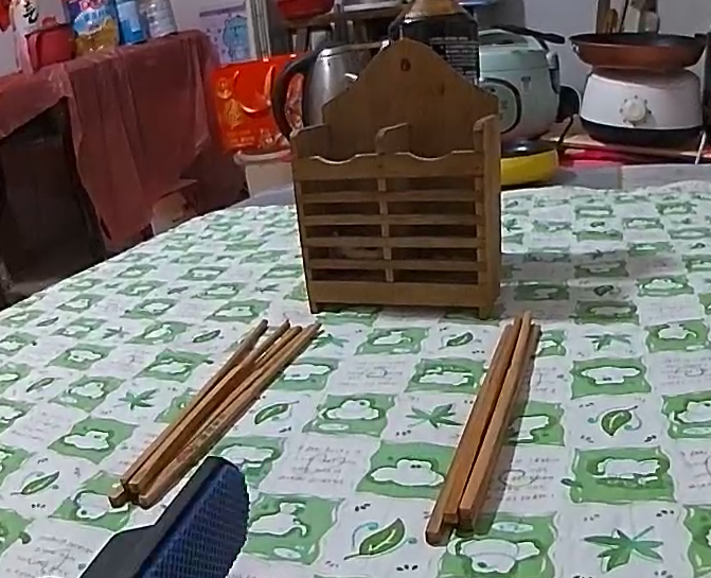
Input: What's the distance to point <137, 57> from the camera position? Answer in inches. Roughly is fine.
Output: approximately 78 inches
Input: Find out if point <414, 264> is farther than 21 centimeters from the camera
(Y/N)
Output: Y
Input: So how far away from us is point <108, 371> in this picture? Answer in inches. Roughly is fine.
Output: approximately 17 inches
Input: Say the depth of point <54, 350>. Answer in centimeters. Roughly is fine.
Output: approximately 49 centimeters
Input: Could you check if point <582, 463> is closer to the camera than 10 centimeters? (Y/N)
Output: N
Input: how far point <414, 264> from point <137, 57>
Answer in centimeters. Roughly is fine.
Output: approximately 186 centimeters
